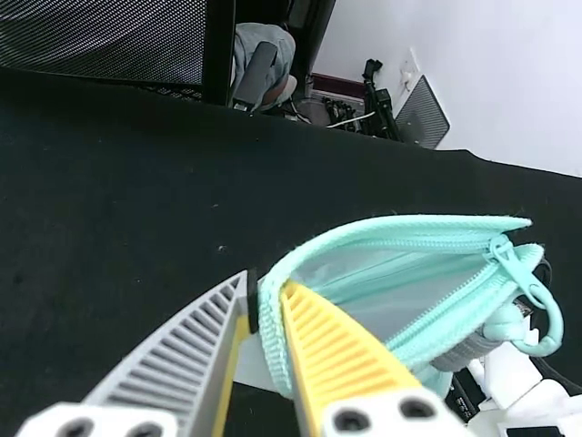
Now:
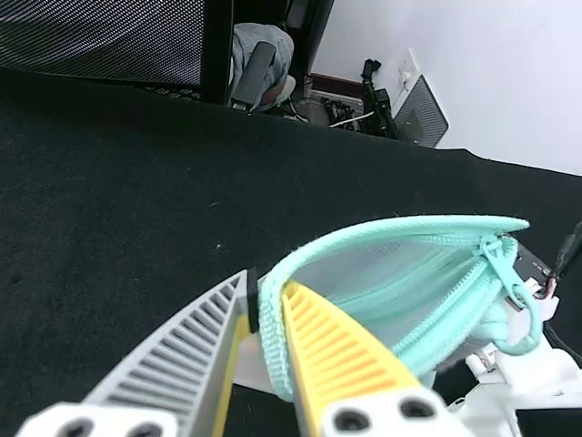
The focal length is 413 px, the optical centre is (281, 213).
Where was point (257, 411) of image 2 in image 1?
[258, 413]
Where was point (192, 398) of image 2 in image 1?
on the gripper
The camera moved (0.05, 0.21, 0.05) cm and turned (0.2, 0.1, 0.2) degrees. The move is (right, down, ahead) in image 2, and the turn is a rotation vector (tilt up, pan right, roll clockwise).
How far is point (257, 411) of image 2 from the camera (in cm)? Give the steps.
Same point in image 1: (258, 413)
Lens distortion: small
With the camera's turn undone = (258, 413) rotated by (-0.2, -0.1, -0.2) degrees = (258, 415)
Parallax in y = 415 - 411 = 4 px, too small to triangulate
Depth by eye ≈ 28.5 cm
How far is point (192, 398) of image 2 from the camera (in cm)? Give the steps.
Same point in image 1: it moves with the camera, so can't triangulate
Depth by eye ≈ 8.4 cm
